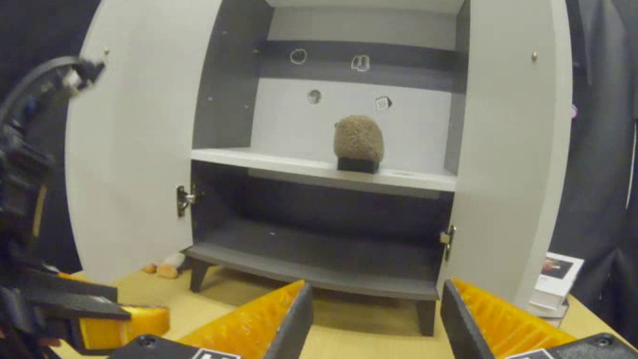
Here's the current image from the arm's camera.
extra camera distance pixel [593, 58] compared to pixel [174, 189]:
0.198 m
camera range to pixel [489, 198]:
0.276 m
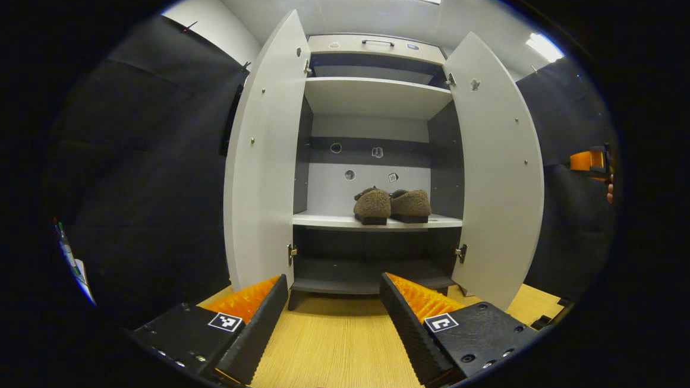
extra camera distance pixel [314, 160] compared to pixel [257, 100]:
0.503 m
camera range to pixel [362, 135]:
0.727 m
